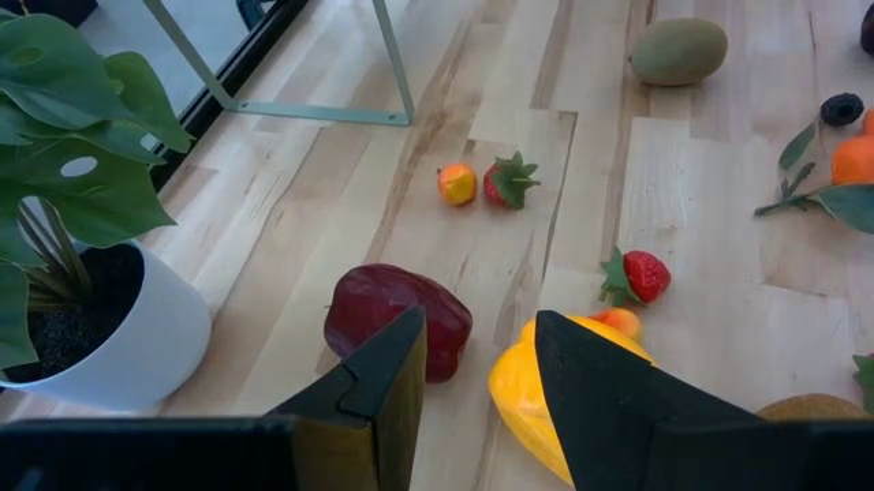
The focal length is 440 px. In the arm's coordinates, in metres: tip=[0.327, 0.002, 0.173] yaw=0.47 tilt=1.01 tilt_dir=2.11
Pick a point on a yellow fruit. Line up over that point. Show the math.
Yellow fruit: at (523, 388)
Going straight down, the gripper lands at: (496, 468)
Offset right in the picture ≈ 0.016 m
Offset up in the picture ≈ 0.022 m
Picture right, in the arm's axes = (cos(yaw), sin(yaw)) = (cos(0.47), sin(0.47)) = (0.892, 0.453)
Picture up, in the arm's axes = (-sin(yaw), cos(yaw)) = (-0.453, 0.892)
Move = offset right × picture right + offset up × picture up = 0.016 × (0.892, 0.453) + 0.022 × (-0.453, 0.892) = (0.004, 0.027) m
New position = tip + move = (0.327, 0.002) + (0.004, 0.027) = (0.331, 0.029) m
Length of the move = √(0.004² + 0.027²) = 0.027 m
Lined up already (within 0.02 m)? 0.027 ≥ 0.02, so no
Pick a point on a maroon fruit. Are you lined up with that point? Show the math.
Maroon fruit: at (370, 304)
Going straight down, the gripper lands at: (496, 468)
Offset right in the picture ≈ -0.060 m
Offset up in the picture ≈ 0.071 m
Picture right, in the arm's axes = (cos(yaw), sin(yaw)) = (cos(0.47), sin(0.47)) = (0.892, 0.453)
Picture up, in the arm's axes = (-sin(yaw), cos(yaw)) = (-0.453, 0.892)
Move = offset right × picture right + offset up × picture up = -0.060 × (0.892, 0.453) + 0.071 × (-0.453, 0.892) = (-0.086, 0.036) m
New position = tip + move = (0.327, 0.002) + (-0.086, 0.036) = (0.241, 0.038) m
Length of the move = √((-0.086)² + 0.036²) = 0.093 m
Lined up (within 0.02 m)? 0.093 ≥ 0.02, so no
